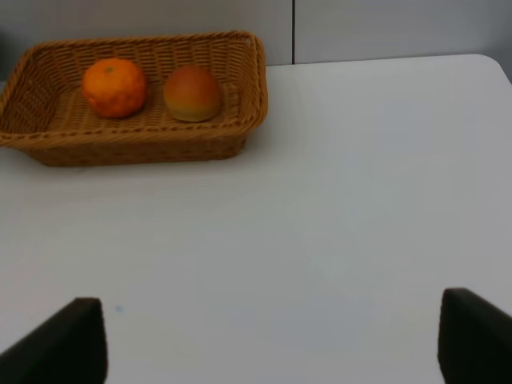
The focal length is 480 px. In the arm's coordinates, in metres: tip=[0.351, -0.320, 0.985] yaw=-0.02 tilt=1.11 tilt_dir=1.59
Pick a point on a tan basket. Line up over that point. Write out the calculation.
Tan basket: pixel (137, 147)
Going straight down, the gripper lands: below the image
Error right in the image: about -0.148 m
Error up in the image: about 0.322 m
Image right, in the arm's axes = (cos(yaw), sin(yaw)) = (cos(-0.02), sin(-0.02)) = (1.000, -0.020)
Image up, in the arm's axes = (-sin(yaw), cos(yaw)) = (0.020, 1.000)
Move = error right * image right + error up * image up = -0.148 * (1.000, -0.020) + 0.322 * (0.020, 1.000) = (-0.142, 0.325) m
Goal = tip + move = (0.351, -0.320) + (-0.142, 0.325) = (0.209, 0.005) m
Distance to move = sqrt((-0.142)^2 + 0.325^2) = 0.355 m
Lined up before moving (within 0.02 m)? 0.355 >= 0.02, so no
